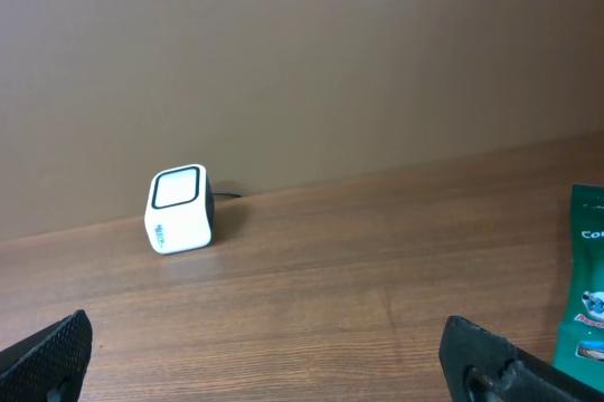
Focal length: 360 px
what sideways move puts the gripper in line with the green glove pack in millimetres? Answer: Roughly 221 mm to the right.
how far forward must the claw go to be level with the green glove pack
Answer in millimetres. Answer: 110 mm in the pointing direction.
